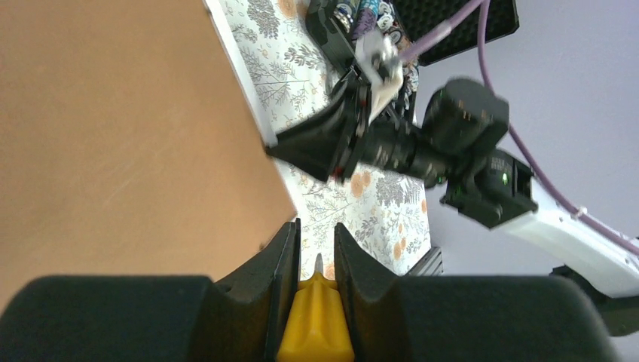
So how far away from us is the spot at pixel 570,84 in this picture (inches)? I'd estimate 28.5 in.
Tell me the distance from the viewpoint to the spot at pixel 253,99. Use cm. Looks like 37.5 cm.
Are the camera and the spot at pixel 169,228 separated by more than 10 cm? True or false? True
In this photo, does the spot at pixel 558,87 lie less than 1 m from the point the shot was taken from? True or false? True
